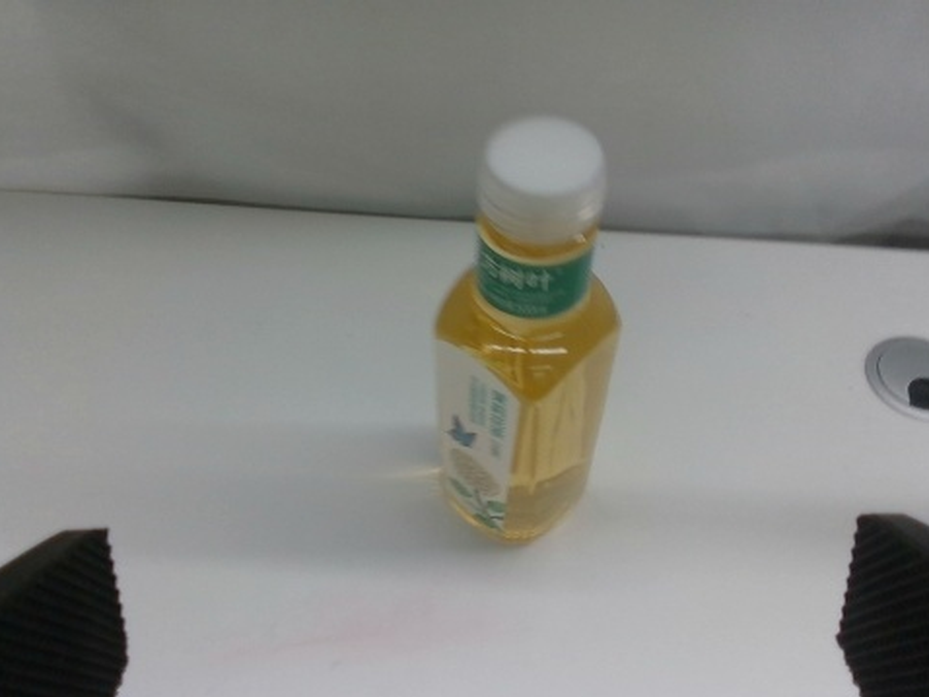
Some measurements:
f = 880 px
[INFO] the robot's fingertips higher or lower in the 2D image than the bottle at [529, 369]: lower
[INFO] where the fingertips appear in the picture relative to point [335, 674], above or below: above
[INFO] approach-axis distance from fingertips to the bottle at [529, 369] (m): 0.18
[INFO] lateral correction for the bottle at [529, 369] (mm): right 20
